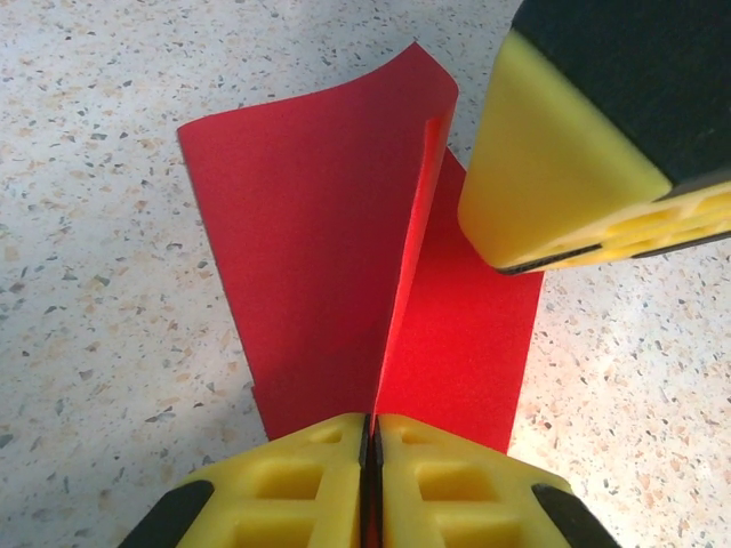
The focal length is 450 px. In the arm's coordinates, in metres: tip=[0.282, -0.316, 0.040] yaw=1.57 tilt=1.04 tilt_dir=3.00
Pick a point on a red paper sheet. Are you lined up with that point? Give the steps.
Red paper sheet: at (315, 183)
Going straight down, the gripper lands at: (346, 458)
Gap right in the picture: about -0.015 m
Gap up in the picture: about 0.090 m
Picture right, in the arm's axes = (cos(yaw), sin(yaw)) = (cos(1.57), sin(1.57)) = (0.001, 1.000)
Picture up, in the arm's axes = (-sin(yaw), cos(yaw)) = (-1.000, 0.001)
Move = gap right * picture right + gap up * picture up = -0.015 * (0.001, 1.000) + 0.090 * (-1.000, 0.001) = (-0.090, -0.015) m
New position = tip + move = (0.282, -0.316) + (-0.090, -0.015) = (0.192, -0.331) m
Distance to move = sqrt((-0.090)^2 + (-0.015)^2) = 0.091 m
Lined up (within 0.02 m)? 0.091 >= 0.02, so no
